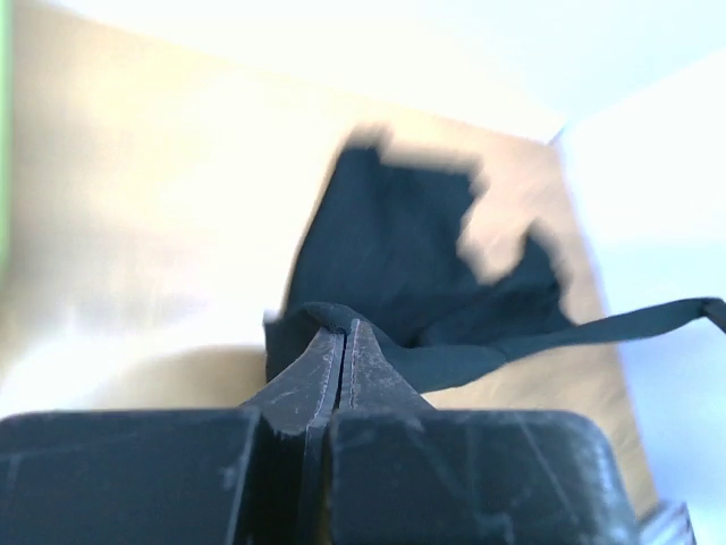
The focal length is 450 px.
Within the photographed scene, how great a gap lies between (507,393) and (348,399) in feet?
1.957

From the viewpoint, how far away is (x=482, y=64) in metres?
0.651

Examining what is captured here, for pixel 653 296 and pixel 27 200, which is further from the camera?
pixel 653 296

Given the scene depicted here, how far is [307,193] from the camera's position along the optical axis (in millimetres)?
525

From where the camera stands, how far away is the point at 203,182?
0.455 metres

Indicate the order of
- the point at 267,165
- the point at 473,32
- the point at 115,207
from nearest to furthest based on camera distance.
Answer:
the point at 115,207
the point at 267,165
the point at 473,32

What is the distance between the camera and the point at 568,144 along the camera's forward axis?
0.928 m

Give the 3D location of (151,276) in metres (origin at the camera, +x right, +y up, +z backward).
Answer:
(-0.194, 0.002, -0.400)

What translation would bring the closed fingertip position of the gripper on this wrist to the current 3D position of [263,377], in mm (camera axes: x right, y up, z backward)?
(-94, -80, -284)

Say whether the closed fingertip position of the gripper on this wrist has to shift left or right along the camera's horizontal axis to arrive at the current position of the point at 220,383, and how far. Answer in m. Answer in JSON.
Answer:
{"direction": "left", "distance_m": 0.128}

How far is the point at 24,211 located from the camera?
1.174 ft

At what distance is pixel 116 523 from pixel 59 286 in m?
0.403

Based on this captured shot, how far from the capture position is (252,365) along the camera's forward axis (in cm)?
43.0

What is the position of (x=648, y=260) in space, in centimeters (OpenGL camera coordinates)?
(52.0, 3.4, -81.0)

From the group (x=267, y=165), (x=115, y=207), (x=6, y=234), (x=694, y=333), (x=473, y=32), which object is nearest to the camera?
(x=6, y=234)

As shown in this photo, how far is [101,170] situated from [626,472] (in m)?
0.874

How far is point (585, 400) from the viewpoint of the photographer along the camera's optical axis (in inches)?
28.80

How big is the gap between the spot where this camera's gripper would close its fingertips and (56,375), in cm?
30.7

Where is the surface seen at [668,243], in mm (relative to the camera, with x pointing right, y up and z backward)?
(540, 63, -784)

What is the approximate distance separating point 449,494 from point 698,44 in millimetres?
930

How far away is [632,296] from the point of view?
831mm

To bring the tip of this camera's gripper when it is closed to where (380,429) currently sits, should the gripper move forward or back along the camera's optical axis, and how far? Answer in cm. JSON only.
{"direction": "back", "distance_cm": 11.7}

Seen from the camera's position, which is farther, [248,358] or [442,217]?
[442,217]

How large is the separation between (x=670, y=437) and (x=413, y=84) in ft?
2.487

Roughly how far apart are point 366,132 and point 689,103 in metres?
0.580

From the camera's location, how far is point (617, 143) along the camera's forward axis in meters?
0.850

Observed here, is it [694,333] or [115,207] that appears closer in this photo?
[115,207]
